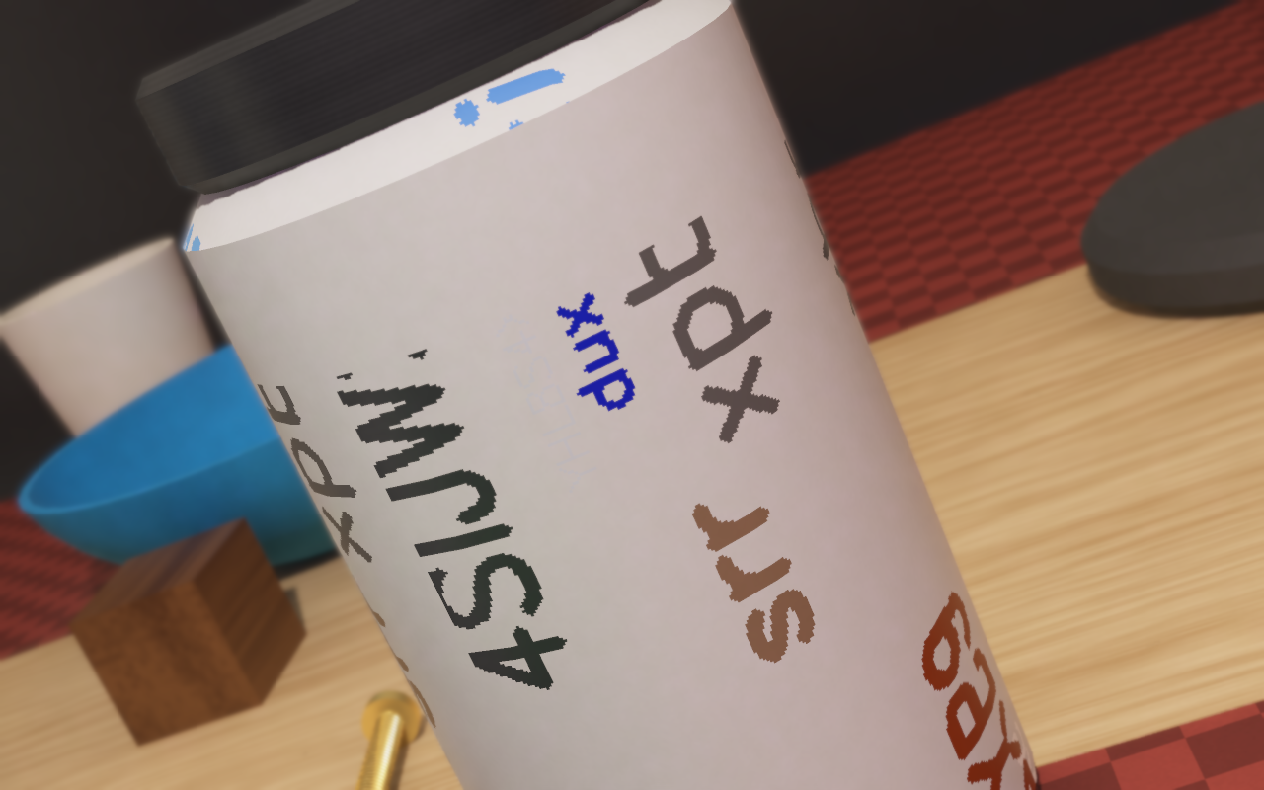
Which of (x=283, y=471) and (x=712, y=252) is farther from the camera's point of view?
(x=283, y=471)

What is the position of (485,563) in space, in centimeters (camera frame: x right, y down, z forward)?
(-1.7, 1.9, 19.0)

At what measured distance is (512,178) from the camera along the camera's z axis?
0.176 m

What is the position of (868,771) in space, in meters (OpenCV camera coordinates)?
(0.028, 0.045, 0.200)

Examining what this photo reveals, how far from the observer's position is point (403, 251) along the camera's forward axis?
0.582ft

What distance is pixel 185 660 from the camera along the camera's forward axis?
15.22 inches

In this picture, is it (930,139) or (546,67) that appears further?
(930,139)

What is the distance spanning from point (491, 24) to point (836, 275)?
58 millimetres

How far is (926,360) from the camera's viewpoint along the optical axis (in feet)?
1.368

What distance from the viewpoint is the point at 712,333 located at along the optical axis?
0.611 ft

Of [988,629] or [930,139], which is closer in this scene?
[988,629]

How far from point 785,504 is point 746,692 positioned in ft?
0.073

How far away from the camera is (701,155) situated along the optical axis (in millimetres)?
186

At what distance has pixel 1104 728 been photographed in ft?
0.796

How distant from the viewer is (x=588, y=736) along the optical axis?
19.6 centimetres

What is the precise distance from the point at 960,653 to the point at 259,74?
0.111m

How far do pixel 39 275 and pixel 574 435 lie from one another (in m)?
0.727

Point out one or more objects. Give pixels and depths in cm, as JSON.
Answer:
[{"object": "block", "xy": [190, 633], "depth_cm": 38.4}]
